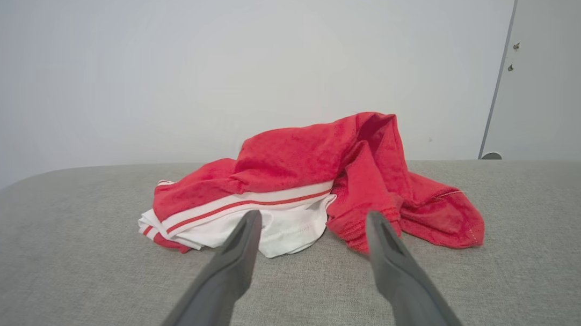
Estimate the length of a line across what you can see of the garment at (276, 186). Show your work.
Physical size ≈ 26.2 cm
Opposite edges: (155, 192), (429, 179)
Size in pixels = √((429 - 155)² + (192 - 179)²) = 274 px
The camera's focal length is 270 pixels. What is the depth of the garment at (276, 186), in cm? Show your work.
Distance from the camera = focal length · physical size / size in pixels = 270 · 26.2 / 274 = 25.8 cm
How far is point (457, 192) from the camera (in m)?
0.225
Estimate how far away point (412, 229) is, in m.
0.231
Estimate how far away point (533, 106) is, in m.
0.508
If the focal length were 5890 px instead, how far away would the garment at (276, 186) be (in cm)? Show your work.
Distance from the camera = focal length · physical size / size in pixels = 5890 · 26.2 / 274 = 563.2 cm
